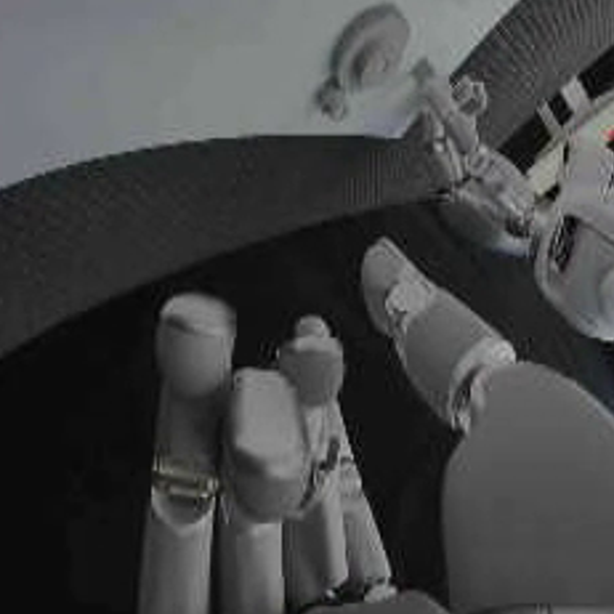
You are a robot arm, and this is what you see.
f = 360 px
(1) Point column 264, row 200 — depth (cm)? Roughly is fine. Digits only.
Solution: 35
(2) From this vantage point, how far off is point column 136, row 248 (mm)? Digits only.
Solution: 272
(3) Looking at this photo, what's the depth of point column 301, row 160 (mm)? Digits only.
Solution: 334
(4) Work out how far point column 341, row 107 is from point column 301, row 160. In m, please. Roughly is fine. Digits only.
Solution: 0.08
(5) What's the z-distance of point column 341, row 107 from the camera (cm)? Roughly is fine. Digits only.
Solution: 26
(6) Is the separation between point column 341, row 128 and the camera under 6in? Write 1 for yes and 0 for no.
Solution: 0
